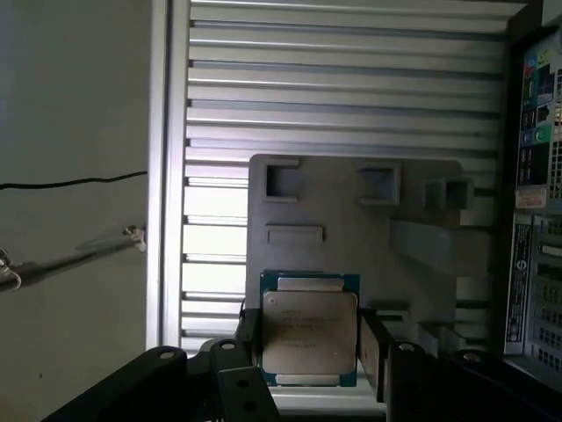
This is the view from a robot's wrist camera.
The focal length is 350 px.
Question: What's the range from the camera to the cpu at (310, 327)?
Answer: 6.1 inches

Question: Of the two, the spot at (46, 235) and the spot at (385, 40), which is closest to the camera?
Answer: The spot at (385, 40)

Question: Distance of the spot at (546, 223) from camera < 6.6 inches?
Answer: No

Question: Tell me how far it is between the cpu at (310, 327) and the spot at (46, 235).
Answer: 53.1 inches

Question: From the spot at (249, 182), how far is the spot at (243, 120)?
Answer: 2.5 inches

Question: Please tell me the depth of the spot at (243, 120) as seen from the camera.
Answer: 14.0 inches

